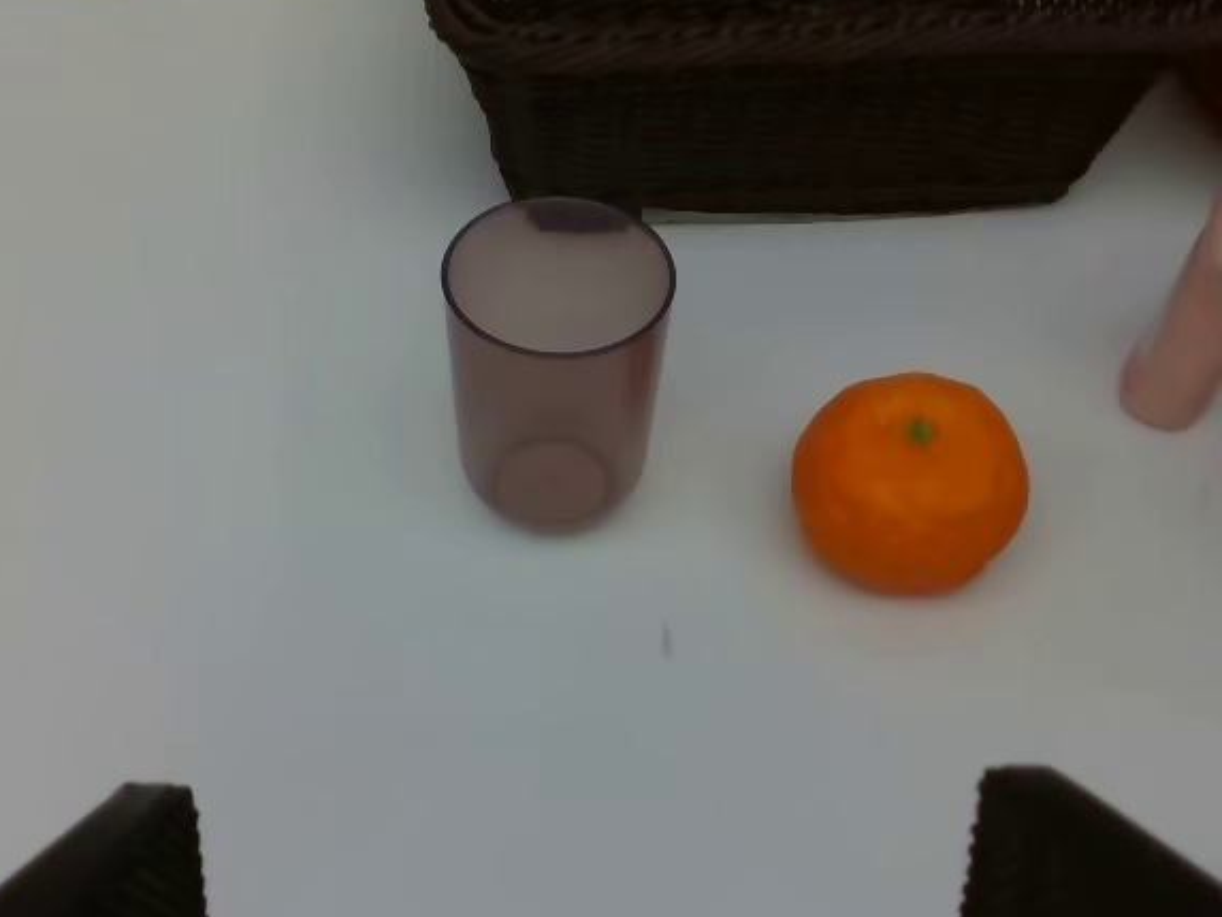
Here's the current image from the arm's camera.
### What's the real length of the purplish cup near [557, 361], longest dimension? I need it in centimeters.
around 11.1 cm

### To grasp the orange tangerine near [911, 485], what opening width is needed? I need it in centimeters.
around 7.3 cm

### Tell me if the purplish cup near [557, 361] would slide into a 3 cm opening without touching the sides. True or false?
false

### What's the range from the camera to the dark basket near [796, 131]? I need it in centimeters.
around 49.5 cm

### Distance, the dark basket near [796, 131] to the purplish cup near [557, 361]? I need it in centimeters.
around 18.7 cm

